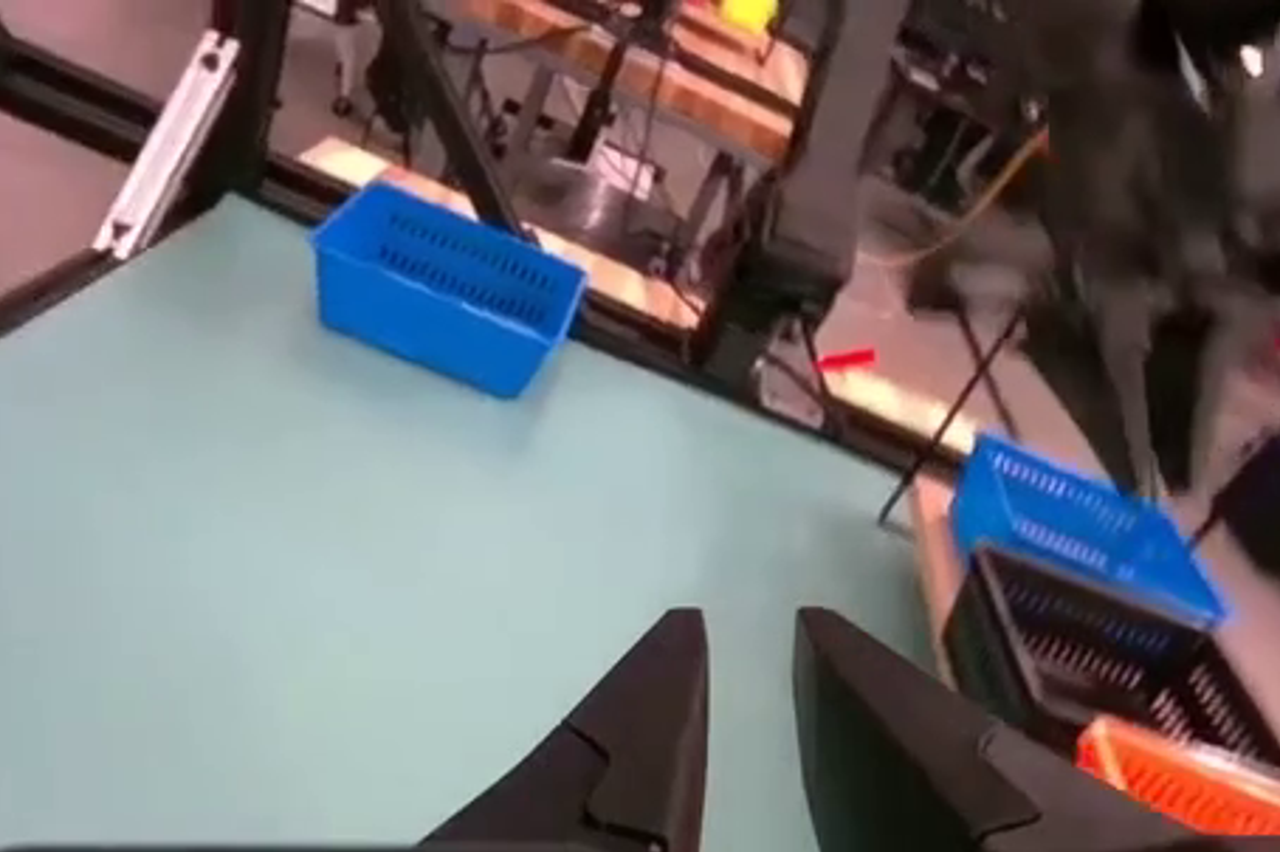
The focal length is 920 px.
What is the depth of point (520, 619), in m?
0.43
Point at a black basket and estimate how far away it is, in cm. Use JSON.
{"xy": [1067, 658], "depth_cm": 49.2}
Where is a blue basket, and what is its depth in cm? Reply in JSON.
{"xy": [999, 520], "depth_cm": 51.6}
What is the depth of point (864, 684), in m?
0.08
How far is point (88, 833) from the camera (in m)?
0.28
